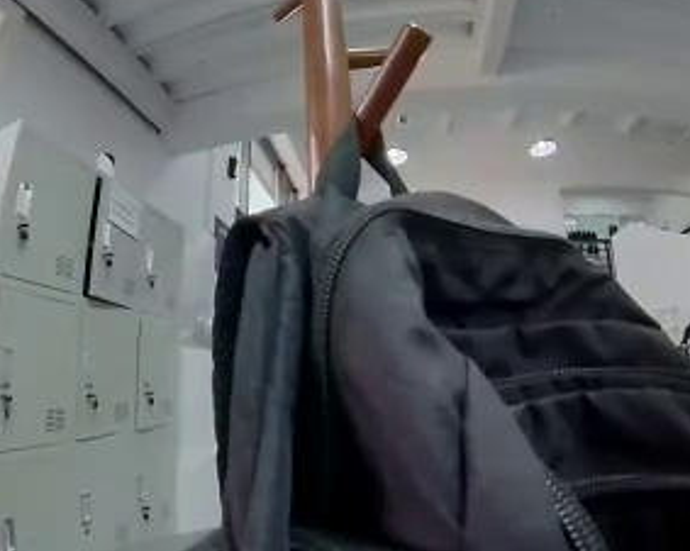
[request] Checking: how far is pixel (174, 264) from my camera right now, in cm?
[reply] 147.3 cm
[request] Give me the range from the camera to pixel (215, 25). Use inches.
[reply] 67.3 in
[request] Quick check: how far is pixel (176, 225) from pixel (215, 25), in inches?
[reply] 43.6 in
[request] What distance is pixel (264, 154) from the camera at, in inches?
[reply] 218.0 in
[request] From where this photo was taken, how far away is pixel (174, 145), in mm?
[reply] 2217 mm
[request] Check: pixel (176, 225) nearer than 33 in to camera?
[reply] No
